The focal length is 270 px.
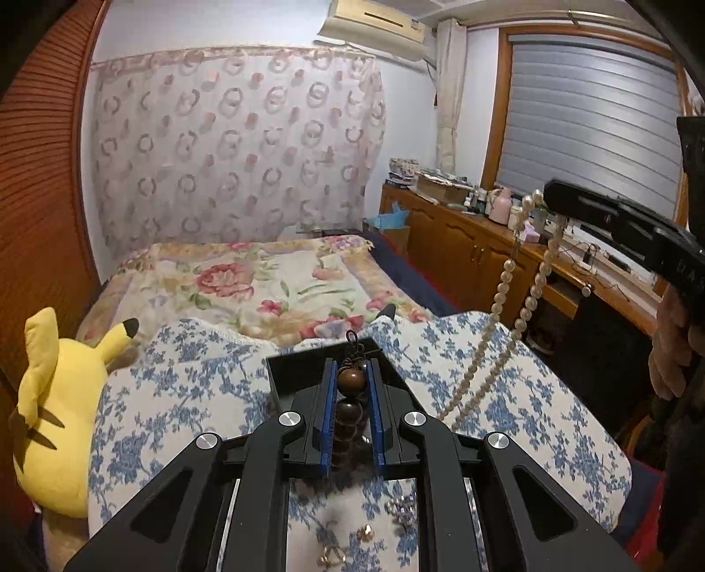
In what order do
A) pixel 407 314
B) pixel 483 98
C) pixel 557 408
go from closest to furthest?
pixel 557 408
pixel 407 314
pixel 483 98

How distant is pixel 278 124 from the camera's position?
1.61 m

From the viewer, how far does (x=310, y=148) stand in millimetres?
1809

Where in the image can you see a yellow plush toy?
(49, 396)

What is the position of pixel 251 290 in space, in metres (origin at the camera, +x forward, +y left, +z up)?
(0.989, 0.386, 0.034)

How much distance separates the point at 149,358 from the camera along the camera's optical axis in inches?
20.71

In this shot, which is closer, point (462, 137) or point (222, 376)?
point (222, 376)

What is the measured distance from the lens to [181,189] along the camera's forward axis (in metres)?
1.55

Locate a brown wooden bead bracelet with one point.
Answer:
[351, 381]

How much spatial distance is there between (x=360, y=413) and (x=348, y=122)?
219.6cm

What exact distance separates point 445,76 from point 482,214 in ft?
4.11

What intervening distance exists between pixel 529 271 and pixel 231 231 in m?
2.01

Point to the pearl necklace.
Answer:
(502, 299)

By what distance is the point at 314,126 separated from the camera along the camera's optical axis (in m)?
1.72

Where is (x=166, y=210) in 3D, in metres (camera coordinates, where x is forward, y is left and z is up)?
(1.564, 1.354, 0.651)

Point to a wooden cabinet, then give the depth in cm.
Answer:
(476, 247), 147.5 cm

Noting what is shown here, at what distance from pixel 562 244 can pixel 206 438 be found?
1848 millimetres

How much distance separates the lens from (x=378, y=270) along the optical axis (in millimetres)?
1253

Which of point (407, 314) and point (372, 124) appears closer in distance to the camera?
point (407, 314)

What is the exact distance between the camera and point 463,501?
4.5cm

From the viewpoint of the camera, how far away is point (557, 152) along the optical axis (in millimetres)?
1185

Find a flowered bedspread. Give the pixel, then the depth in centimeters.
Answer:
(265, 282), 105.4 centimeters

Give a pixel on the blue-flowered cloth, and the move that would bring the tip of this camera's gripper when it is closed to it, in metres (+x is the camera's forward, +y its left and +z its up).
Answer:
[198, 396], offset (0.143, 0.184, -0.082)
